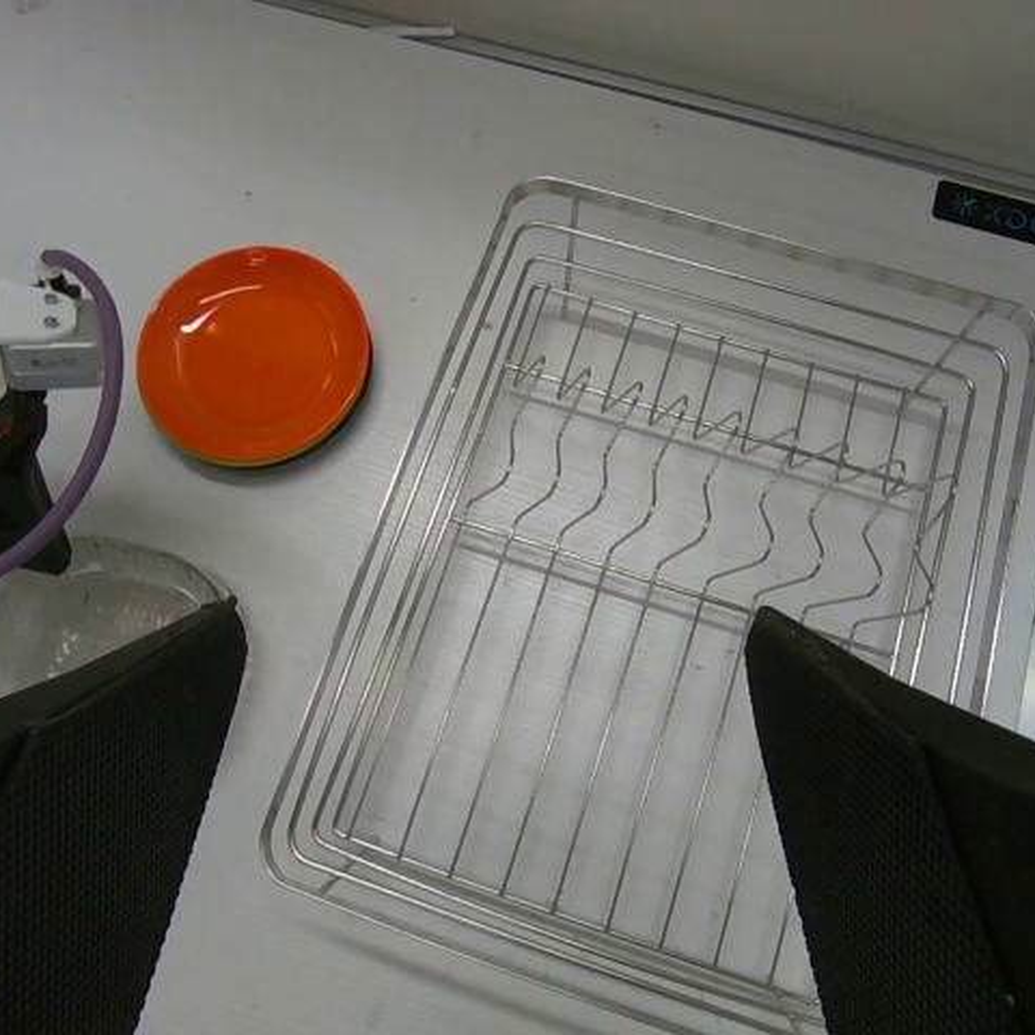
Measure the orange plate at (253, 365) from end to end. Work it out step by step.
Actual size ~ 15.2 cm
Opposite edges: (139, 356), (369, 356)
Size in the image = 369 - 139 = 230 px
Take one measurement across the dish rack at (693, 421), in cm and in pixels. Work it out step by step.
Actual size ~ 50.3 cm
Opposite edges: (542, 982), (813, 250)
Size in the image = sqrt((813 - 542)**2 + (982 - 250)**2) = 781 px
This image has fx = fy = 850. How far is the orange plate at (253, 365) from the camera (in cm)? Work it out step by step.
Depth = focal length * actual size / size in the image = 850 * 15.2 / 230 = 56.2 cm
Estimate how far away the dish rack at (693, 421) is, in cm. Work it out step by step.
Depth = focal length * actual size / size in the image = 850 * 50.3 / 781 = 54.7 cm
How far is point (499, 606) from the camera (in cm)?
52.8
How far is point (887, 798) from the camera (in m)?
0.092
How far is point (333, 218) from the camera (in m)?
0.606
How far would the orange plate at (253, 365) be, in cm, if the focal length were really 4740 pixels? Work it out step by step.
Depth = focal length * actual size / size in the image = 4740 * 15.2 / 230 = 313.3 cm
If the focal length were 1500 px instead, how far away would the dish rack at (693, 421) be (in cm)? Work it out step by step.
Depth = focal length * actual size / size in the image = 1500 * 50.3 / 781 = 96.6 cm
